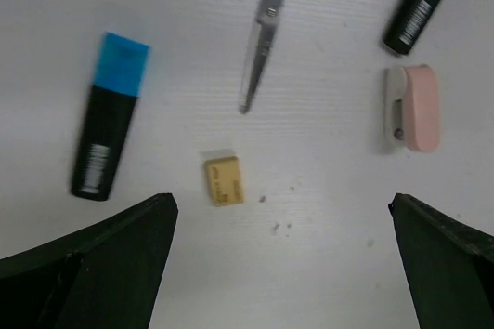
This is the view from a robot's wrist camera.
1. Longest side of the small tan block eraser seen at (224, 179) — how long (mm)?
35
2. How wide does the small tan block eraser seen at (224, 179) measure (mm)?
23
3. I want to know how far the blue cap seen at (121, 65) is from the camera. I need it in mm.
214
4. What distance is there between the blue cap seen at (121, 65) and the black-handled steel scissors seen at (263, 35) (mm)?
92
